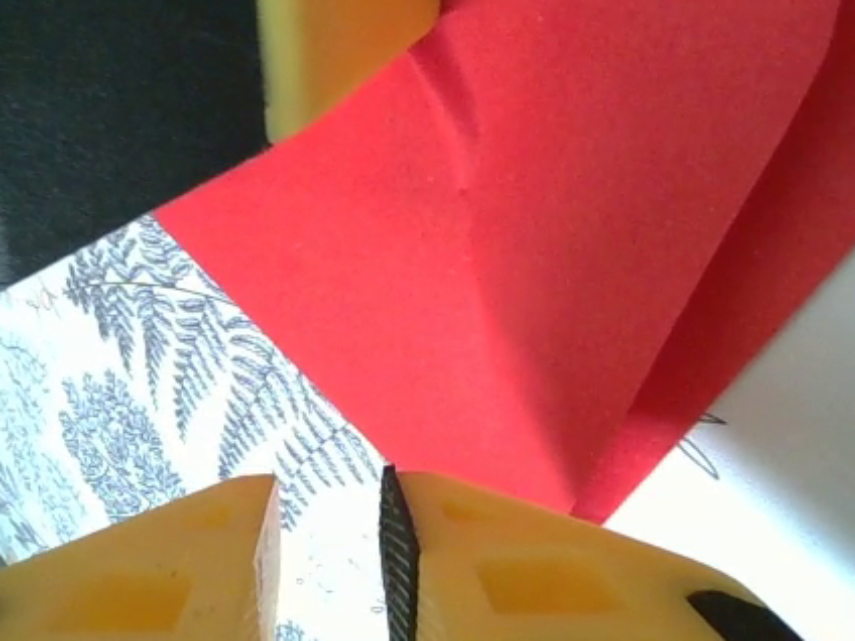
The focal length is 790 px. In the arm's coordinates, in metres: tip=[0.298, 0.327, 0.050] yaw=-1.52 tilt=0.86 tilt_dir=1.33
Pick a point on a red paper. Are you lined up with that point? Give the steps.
Red paper: at (474, 252)
Spot straight below the gripper: (517, 406)
Gap right in the image ≈ -0.009 m
Gap up in the image ≈ 0.022 m
Image right, in the arm's axes = (cos(yaw), sin(yaw)) = (cos(-1.52), sin(-1.52)) = (0.051, -0.999)
Image up, in the arm's axes = (-sin(yaw), cos(yaw)) = (0.999, 0.051)
Move = gap right × image right + gap up × image up = -0.009 × (0.051, -0.999) + 0.022 × (0.999, 0.051) = (0.022, 0.010) m
Goal = tip + move = (0.298, 0.327) + (0.022, 0.010) = (0.320, 0.337) m
Length of the move = √(0.022² + 0.010²) = 0.024 m
Lined up (within 0.02 m)? 0.024 ≥ 0.02, so no
